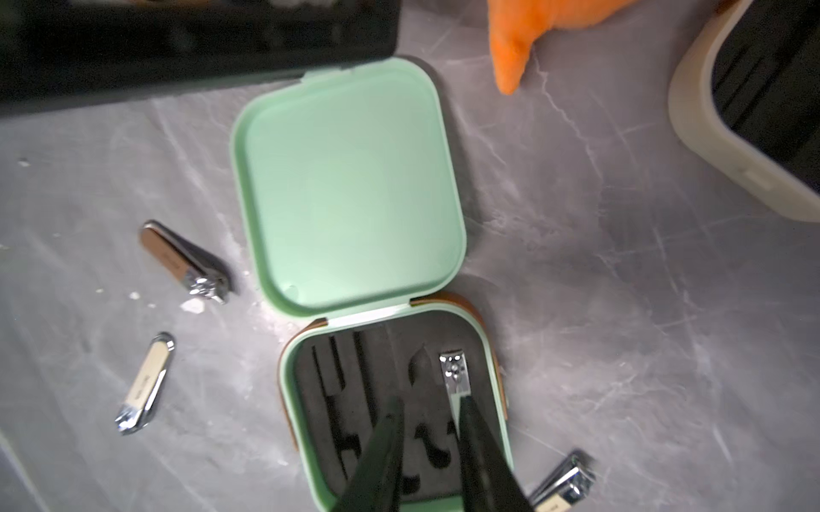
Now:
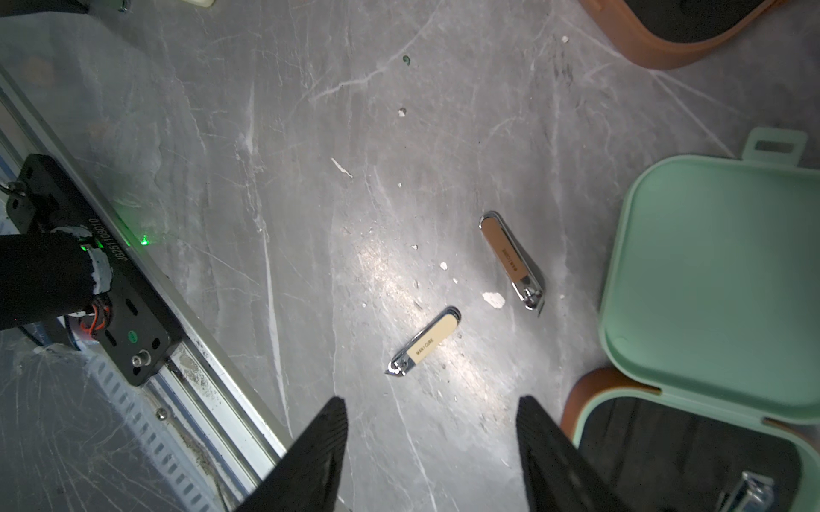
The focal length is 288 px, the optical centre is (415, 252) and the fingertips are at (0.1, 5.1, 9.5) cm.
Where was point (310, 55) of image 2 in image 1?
out of view
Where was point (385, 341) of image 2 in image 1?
[120, 401]
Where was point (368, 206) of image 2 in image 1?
[38, 270]
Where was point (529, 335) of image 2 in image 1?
[240, 323]
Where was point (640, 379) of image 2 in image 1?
[313, 318]
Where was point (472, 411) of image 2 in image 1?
[231, 427]
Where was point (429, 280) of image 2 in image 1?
[129, 317]
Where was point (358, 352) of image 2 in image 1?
[101, 427]
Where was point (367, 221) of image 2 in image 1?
[44, 286]
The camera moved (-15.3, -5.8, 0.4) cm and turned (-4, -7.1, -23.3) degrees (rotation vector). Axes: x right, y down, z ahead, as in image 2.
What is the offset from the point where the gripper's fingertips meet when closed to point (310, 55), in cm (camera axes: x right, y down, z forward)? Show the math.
In image 1: out of view, so can't triangulate
Depth by eye ~ 18.6 cm
Right of the camera ~ -6.8 cm
Down from the camera ~ -11.9 cm
Offset = (right, down, depth) - fingertips = (-6.8, -11.9, 18.6) - (0.1, 5.1, 9.5) = (-6.9, -17.0, 9.1) cm
Between the fingers? no
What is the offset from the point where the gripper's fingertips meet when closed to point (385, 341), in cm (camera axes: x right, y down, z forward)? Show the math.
In image 1: (120, 401)
Lens distortion: small
Without the rotation = (120, 401) rotated by (4, 7.1, 23.3) degrees = (164, 258)
Shift in x = 164 - 385 = -221 px
Pixels from centre = 164 - 415 = -251 px
Depth = (focal length * move right - pixels from centre * move ahead) / shift = (288 * (-15.3) - (-251) * 0.4) / (-221) = (-4406.4 - (-100.4)) / (-221) = -4306 / (-221) = 19.5 cm
Right of the camera ~ -2.0 cm
Down from the camera ~ 5.6 cm
Offset = (right, down, depth) - fingertips = (-2.0, 5.6, 19.5) - (0.1, 5.1, 9.5) = (-2.1, 0.5, 10.0) cm
Between the fingers? no
